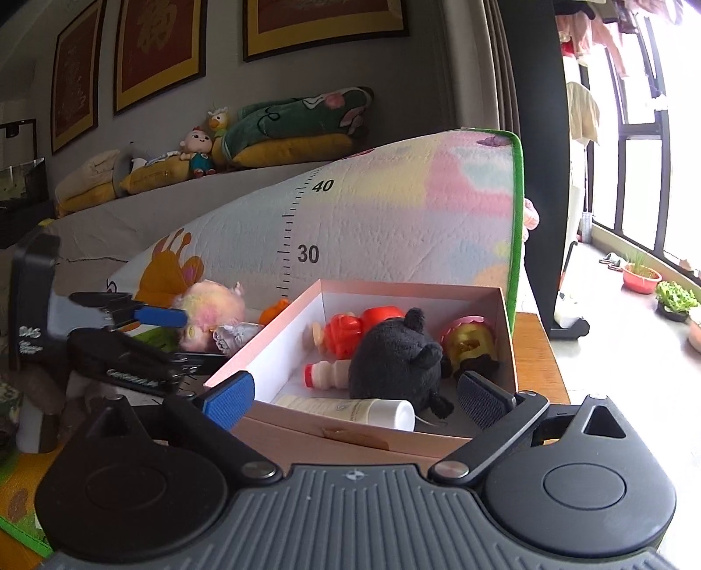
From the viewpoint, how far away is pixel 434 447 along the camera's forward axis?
0.15m

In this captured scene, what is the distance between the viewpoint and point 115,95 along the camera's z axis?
1199 millimetres

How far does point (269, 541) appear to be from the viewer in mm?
38

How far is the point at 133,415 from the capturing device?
68 millimetres

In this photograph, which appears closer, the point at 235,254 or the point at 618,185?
the point at 235,254

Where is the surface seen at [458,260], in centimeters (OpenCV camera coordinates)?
(11.7, -4.1, 35.7)

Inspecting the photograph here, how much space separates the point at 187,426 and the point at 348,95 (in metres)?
1.05

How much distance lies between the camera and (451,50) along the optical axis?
1.785 feet

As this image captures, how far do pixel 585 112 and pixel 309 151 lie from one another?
112.7cm

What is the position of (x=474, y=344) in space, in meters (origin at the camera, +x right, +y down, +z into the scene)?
(0.099, 0.040, 0.259)

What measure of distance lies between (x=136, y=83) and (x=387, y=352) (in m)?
1.92

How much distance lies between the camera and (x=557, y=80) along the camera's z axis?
0.65 meters

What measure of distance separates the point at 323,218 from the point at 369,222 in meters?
0.06

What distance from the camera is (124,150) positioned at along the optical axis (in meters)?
1.30

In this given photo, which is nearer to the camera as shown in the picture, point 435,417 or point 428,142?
point 435,417

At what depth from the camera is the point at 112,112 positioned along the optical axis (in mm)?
1252

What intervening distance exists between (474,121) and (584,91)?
2.914 feet

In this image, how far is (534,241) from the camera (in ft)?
2.89

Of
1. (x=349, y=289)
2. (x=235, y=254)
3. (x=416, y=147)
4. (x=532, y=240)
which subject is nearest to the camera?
(x=349, y=289)

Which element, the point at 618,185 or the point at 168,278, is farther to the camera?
the point at 618,185

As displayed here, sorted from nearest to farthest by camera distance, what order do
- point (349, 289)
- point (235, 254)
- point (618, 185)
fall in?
1. point (349, 289)
2. point (235, 254)
3. point (618, 185)

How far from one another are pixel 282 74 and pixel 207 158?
47.1 centimetres

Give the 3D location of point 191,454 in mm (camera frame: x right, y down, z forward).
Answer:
(-35, 33, 57)
